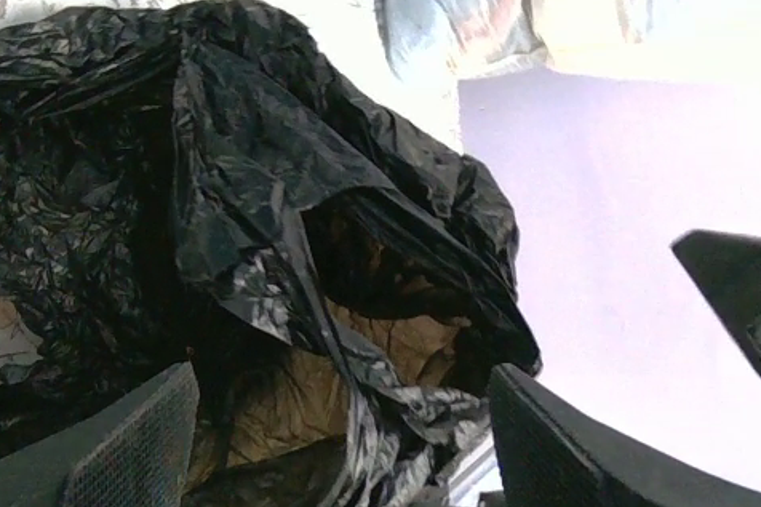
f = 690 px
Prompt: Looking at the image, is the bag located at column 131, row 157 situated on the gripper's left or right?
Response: Compared with the jaws, the bag located at column 131, row 157 is off to the left.

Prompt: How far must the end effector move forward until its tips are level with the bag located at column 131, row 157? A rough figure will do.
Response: Projected onto the approach axis, the distance from the fingertips to the bag located at column 131, row 157 comes to 18 cm.

